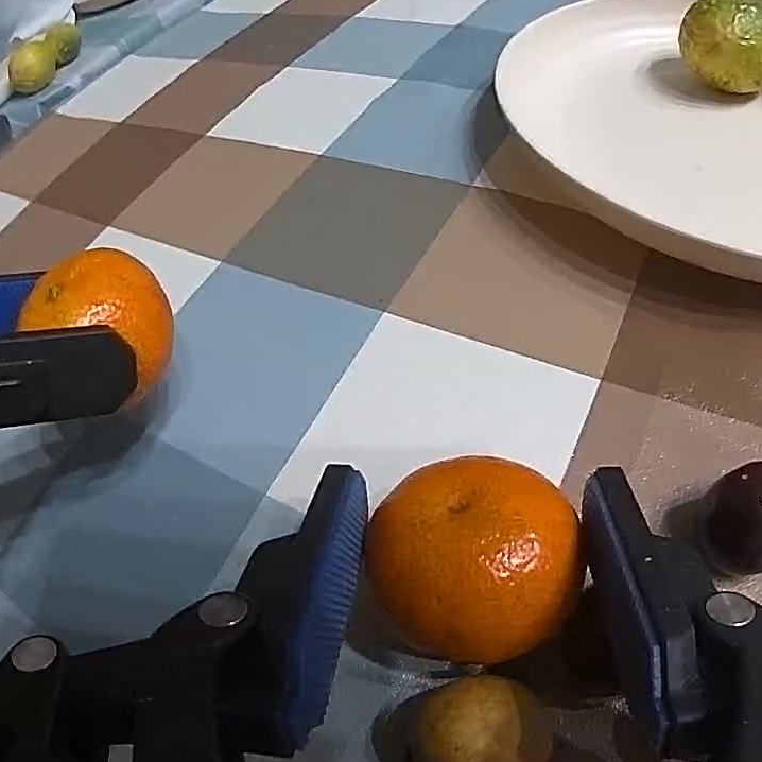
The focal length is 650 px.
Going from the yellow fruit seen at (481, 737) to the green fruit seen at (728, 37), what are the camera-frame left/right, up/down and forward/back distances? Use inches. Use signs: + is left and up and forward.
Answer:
-3.9, 7.3, 5.1
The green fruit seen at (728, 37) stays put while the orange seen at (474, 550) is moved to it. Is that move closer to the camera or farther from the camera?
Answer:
farther
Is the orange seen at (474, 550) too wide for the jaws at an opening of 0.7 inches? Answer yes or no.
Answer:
yes
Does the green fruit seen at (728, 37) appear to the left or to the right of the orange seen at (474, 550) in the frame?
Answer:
right
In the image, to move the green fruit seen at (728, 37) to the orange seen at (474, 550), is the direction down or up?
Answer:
down
